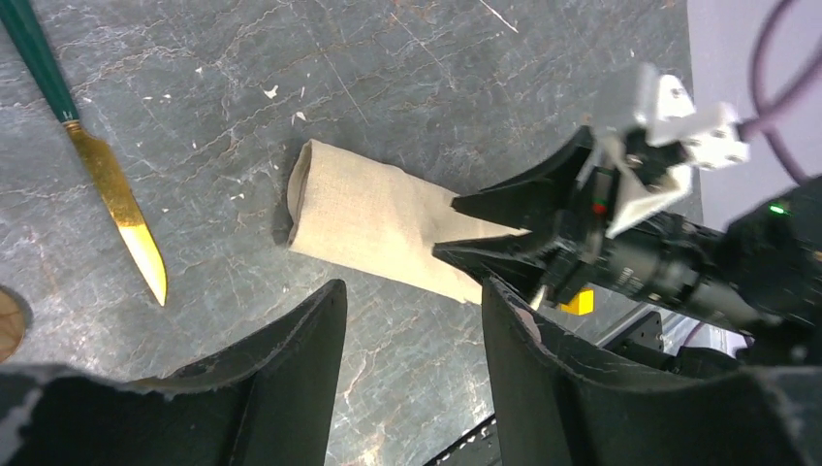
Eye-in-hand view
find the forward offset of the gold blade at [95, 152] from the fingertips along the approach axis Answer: 4.4 in.
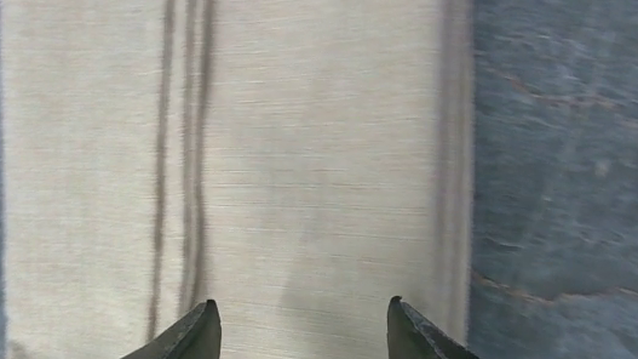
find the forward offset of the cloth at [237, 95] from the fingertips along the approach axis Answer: 3.1 in.
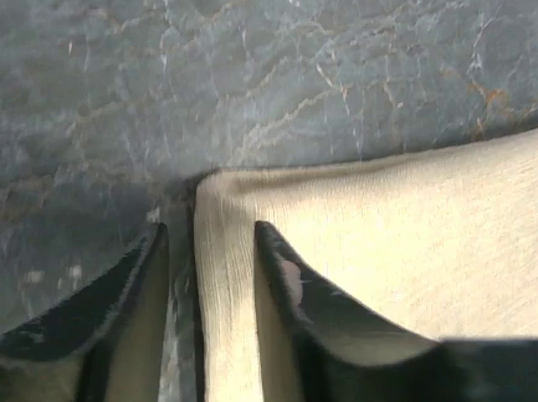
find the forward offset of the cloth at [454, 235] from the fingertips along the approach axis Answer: 1.6 in.
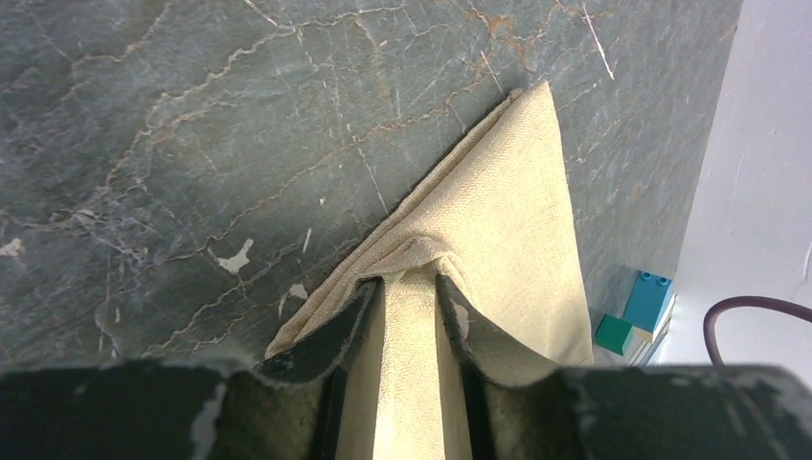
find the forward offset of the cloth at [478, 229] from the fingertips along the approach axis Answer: 1.5 in.
